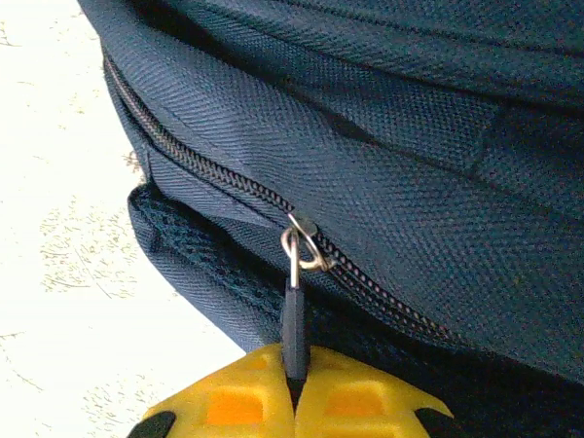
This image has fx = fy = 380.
Question: Depth of the spot at (224, 128) minus depth of the spot at (532, 224)? Round it.
Answer: Close to 2 centimetres.

Question: camera distance: the spot at (190, 179) less than the spot at (252, 137)?
Answer: no

Question: the spot at (551, 327) further than 4 centimetres from cam
Answer: yes

Question: Depth to the spot at (120, 224), please. Round it.
Answer: That's 18 centimetres.

Question: Give me the depth of the spot at (390, 182). Round it.
Answer: It's 7 centimetres away.

